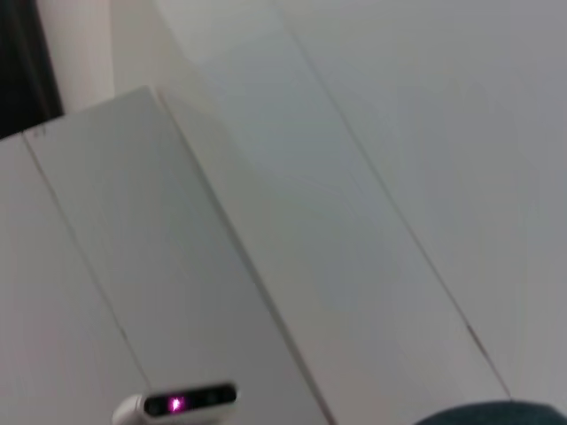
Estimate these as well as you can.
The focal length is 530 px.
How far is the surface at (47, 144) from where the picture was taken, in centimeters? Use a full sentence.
The distance between the lens and the surface at (47, 144) is 138.7 cm.
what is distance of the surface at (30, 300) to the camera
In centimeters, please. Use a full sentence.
The distance from the camera to the surface at (30, 300) is 132.0 cm.
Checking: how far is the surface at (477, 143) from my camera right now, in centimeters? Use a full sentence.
The distance between the lens and the surface at (477, 143) is 53.7 cm.
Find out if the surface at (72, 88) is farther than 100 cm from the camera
yes
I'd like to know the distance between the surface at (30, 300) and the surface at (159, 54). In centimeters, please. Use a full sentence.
The 3D distance between the surface at (30, 300) and the surface at (159, 54) comes to 67.4 cm.
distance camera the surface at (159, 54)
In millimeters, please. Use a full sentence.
The estimated depth of the surface at (159, 54) from the camera is 1286 mm.
